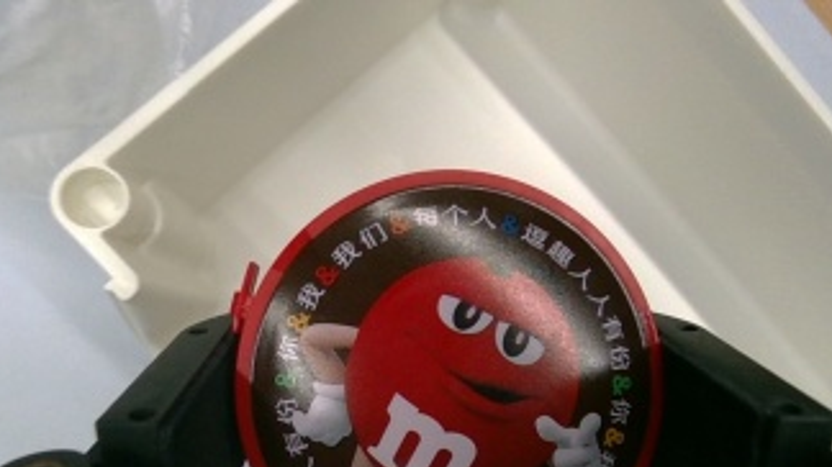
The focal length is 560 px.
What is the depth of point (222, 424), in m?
0.081
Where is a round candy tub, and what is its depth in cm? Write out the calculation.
Position in the image: (445, 406)
Edge pixels: (237, 388), (661, 388)
Size in the image = 661 - 237 = 424 px
True size ~ 6.3 cm
Distance = focal length * true size / size in the image = 560 * 6.3 / 424 = 8.3 cm
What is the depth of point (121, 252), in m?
0.146
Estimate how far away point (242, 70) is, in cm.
15.9
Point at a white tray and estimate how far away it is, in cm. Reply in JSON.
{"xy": [563, 142], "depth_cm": 24.8}
